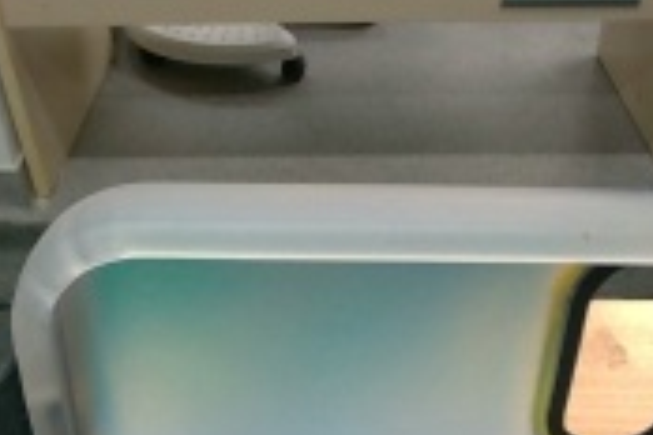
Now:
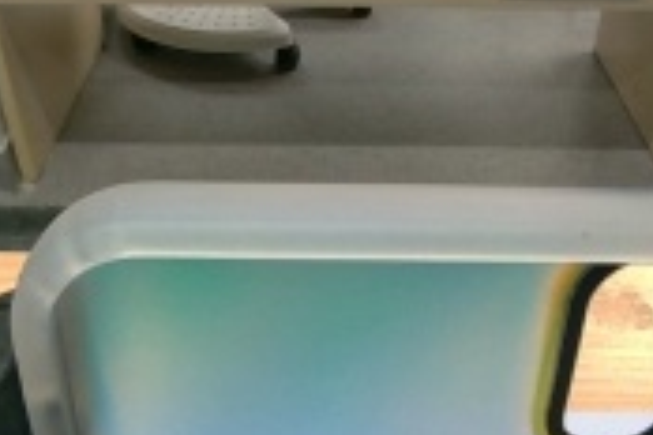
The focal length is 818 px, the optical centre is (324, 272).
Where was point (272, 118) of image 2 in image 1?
[278, 129]
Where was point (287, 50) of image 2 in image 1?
[293, 61]
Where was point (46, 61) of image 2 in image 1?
[57, 80]
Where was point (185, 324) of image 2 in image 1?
moved
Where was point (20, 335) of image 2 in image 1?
on the gripper
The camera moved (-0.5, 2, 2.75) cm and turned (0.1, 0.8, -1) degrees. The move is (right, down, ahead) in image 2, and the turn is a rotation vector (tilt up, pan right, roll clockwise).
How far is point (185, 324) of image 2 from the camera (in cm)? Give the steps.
In image 1: it moved, so can't triangulate
Depth ≈ 7.0 cm
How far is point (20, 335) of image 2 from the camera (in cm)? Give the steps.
In image 1: it moves with the camera, so can't triangulate
Depth ≈ 6.8 cm
